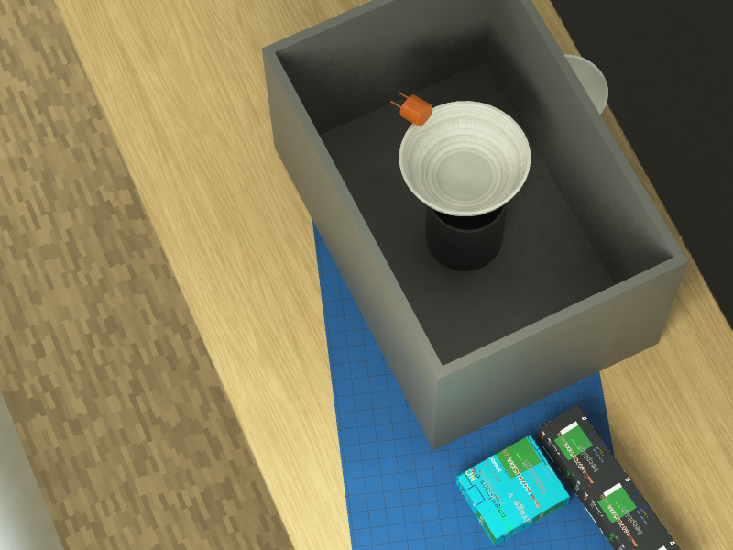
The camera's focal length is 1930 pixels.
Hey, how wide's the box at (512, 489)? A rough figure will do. My estimate is 0.1 metres.
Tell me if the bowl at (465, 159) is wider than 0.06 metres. yep
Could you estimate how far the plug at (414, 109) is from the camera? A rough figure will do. Maybe 1.9 metres.
